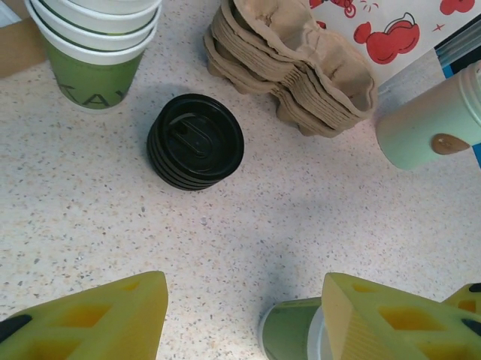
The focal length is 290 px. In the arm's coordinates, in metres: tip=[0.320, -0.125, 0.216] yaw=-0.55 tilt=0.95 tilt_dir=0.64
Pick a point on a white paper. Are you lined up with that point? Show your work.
White paper: at (393, 31)
Going straight down, the gripper lands at: (139, 292)
Gap right in the picture ≈ 0.227 m
Gap up in the picture ≈ 0.289 m
Picture right, in the arm's axes = (cos(yaw), sin(yaw)) = (cos(-0.55), sin(-0.55)) = (0.853, -0.523)
Picture up, in the arm's axes = (-sin(yaw), cos(yaw)) = (0.523, 0.853)
Move = gap right * picture right + gap up * picture up = 0.227 * (0.853, -0.523) + 0.289 * (0.523, 0.853) = (0.345, 0.128) m
Goal = tip + move = (0.320, -0.125) + (0.345, 0.128) = (0.665, 0.003) m
Length of the move = sqrt(0.345^2 + 0.128^2) = 0.368 m
Lined up (within 0.02 m)? 0.368 >= 0.02, so no
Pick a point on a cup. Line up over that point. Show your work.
Cup: at (438, 124)
Going straight down, the gripper lands at: (139, 292)
Gap right in the picture ≈ 0.363 m
Gap up in the picture ≈ 0.227 m
Picture right, in the arm's axes = (cos(yaw), sin(yaw)) = (cos(-0.55), sin(-0.55)) = (0.853, -0.523)
Picture up, in the arm's axes = (-sin(yaw), cos(yaw)) = (0.523, 0.853)
Move = gap right * picture right + gap up * picture up = 0.363 * (0.853, -0.523) + 0.227 * (0.523, 0.853) = (0.428, 0.004) m
Goal = tip + move = (0.320, -0.125) + (0.428, 0.004) = (0.748, -0.121) m
Length of the move = sqrt(0.428^2 + 0.004^2) = 0.428 m
Lined up before moving (within 0.02 m)? 0.428 >= 0.02, so no
